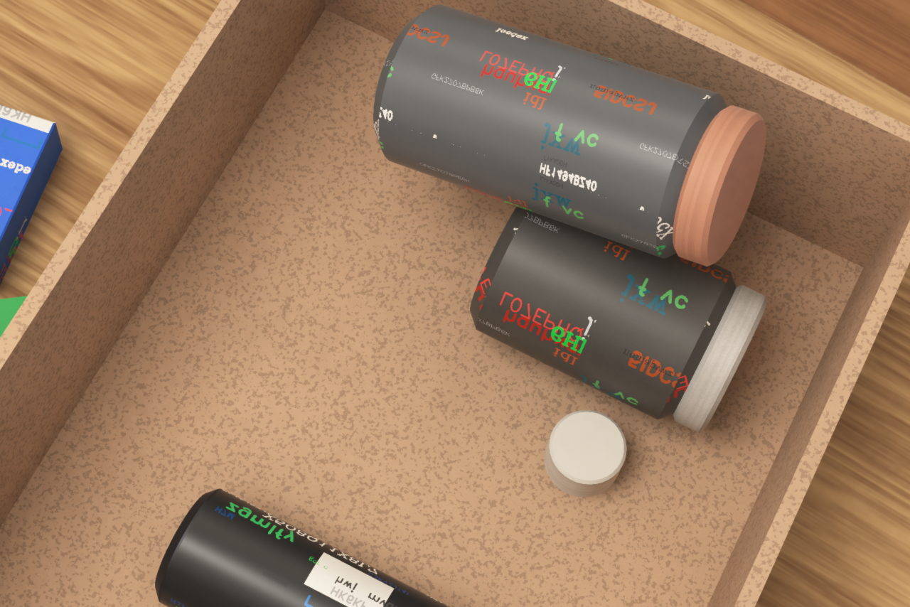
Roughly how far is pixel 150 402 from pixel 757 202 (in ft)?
0.965

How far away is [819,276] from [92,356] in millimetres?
336

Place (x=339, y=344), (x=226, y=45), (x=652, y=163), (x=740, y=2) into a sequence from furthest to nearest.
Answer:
1. (x=740, y=2)
2. (x=339, y=344)
3. (x=226, y=45)
4. (x=652, y=163)

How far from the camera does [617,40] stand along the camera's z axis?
823 mm

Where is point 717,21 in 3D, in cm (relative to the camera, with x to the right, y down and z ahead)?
(13.0, -14.0, 94.0)

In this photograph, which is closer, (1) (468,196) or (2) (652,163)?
(2) (652,163)

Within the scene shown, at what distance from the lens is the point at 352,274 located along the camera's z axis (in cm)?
87.2

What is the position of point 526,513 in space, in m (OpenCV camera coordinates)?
(0.031, 0.092, 0.835)

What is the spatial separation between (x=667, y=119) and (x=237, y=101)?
0.212 metres

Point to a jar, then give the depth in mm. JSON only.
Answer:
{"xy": [569, 134], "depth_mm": 756}

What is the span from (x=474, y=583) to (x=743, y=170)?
0.699 ft

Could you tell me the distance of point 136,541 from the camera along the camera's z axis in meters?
0.818

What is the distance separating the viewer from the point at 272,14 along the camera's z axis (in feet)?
2.764

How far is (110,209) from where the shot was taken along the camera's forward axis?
0.755 meters

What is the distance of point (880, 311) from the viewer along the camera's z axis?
2.476ft

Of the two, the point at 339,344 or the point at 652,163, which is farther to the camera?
the point at 339,344

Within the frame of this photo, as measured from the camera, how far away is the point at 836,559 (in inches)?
33.07

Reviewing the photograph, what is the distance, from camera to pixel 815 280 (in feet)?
2.910
